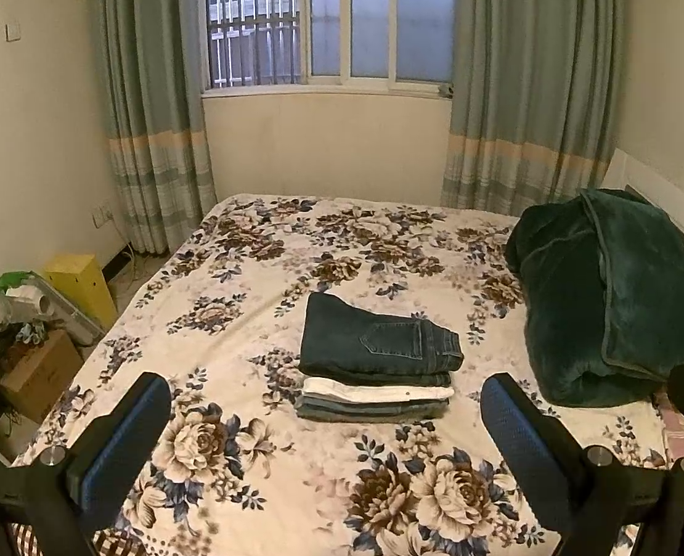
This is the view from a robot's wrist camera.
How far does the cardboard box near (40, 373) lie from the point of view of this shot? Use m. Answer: 1.128 m
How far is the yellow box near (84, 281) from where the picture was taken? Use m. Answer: 1.468 m
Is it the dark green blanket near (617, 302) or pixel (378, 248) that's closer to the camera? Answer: the dark green blanket near (617, 302)
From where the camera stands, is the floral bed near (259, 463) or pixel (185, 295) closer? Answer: the floral bed near (259, 463)
